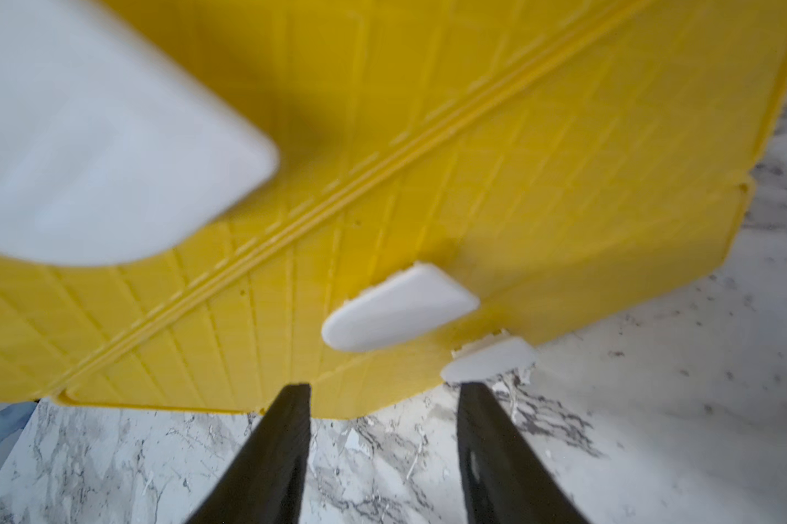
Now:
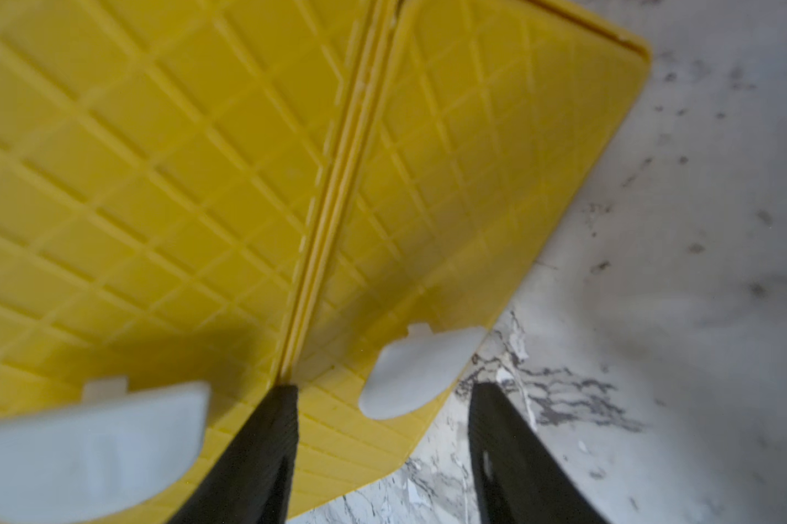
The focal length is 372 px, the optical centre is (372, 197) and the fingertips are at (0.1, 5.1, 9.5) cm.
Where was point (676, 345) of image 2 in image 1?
[646, 417]
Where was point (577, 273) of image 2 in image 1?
[597, 350]
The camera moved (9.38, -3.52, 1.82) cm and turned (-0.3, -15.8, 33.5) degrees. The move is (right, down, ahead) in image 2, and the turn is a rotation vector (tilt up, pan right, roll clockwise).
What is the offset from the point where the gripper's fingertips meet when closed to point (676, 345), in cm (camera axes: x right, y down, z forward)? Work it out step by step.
In image 1: (646, 417)
Lens distortion: small
Without the rotation = (646, 417) rotated by (0.3, 15.8, -33.5) degrees = (966, 202)
Shift in x = 966 − 676 = 290 px
Pixels from centre = 966 − 372 = 594 px
Depth = (focal length × move right − pixels from centre × move ahead) ÷ shift = (372 × 9.38 − 594 × 1.82) ÷ 290 = (3489.36 − 1081.08) ÷ 290 = 2408.28 ÷ 290 = 8.3 cm
Right of the camera ≈ 6.8 cm
Down from the camera ≈ 3.1 cm
Offset = (right, down, depth) − fingertips = (6.8, 3.1, 8.3) − (0.1, 5.1, 9.5) = (6.7, -2.0, -1.2) cm
Would the fingertips close on that exact spot? no
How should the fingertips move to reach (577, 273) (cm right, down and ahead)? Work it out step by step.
In image 1: (597, 350)
Lens distortion: small
Without the rotation = (597, 350) rotated by (0.3, 15.8, -33.5) degrees = (833, 164)
Shift in x = 833 − 577 = 256 px
Pixels from centre = 833 − 372 = 461 px
Depth = (focal length × move right − pixels from centre × move ahead) ÷ shift = (372 × 9.38 − 461 × 1.82) ÷ 256 = (3489.36 − 839.02) ÷ 256 = 2650.34 ÷ 256 = 10.4 cm
Right of the camera = (x − centre x) × depth ÷ focal length = (577 − 372) × 10.4 ÷ 372 = 5.7 cm
Down from the camera = (y − centre y) × depth ÷ focal length = (273 − 197) × 10.4 ÷ 372 = 2.1 cm
Offset = (right, down, depth) − fingertips = (5.7, 2.1, 10.4) − (0.1, 5.1, 9.5) = (5.6, -3.0, 0.9) cm
Would the fingertips close on that exact spot? no
